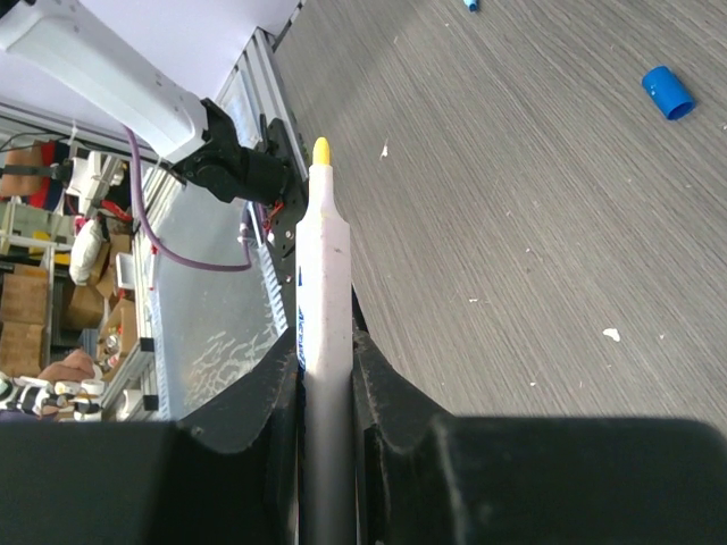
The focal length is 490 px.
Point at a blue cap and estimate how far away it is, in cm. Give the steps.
Position in the image: (663, 85)
Endpoints: (651, 70), (684, 114)
Size in pixels = sqrt((684 - 651)^2 + (114 - 70)^2) = 55 px
Real size: about 3.3 cm
Depth = focal length * real size / size in pixels = 490 * 3.3 / 55 = 29.4 cm
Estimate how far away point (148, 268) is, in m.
1.011
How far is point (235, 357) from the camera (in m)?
0.667
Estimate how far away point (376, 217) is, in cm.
49.1
